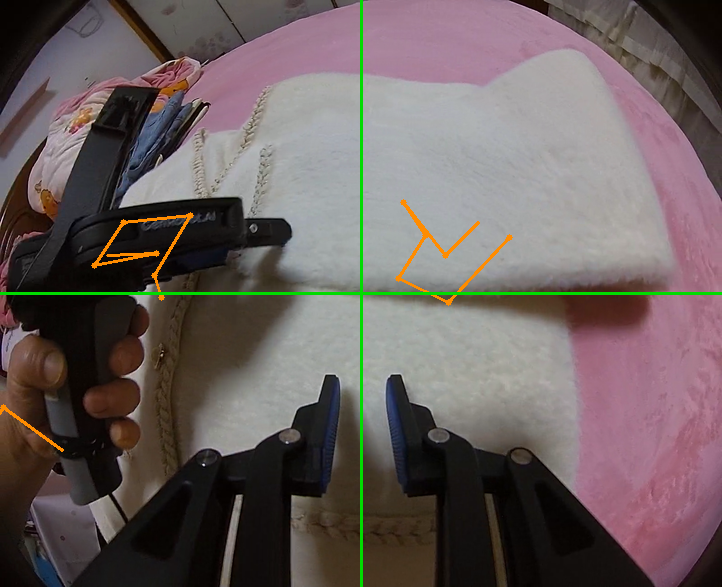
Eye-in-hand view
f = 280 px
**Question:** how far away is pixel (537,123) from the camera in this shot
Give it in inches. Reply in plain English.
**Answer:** I'd say 5.6 in.

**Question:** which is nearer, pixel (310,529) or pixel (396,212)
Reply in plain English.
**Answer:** Pixel (310,529), I think.

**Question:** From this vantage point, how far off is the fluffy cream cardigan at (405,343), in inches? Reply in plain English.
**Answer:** The depth is 5.3 in.

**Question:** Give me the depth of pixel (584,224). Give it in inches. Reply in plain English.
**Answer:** 4.4 in or so.

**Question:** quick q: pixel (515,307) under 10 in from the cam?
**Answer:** Yes

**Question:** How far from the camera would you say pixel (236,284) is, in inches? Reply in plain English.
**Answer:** Depth: 7.2 in.

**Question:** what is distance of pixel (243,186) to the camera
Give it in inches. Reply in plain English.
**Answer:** Looks like 8.5 in.

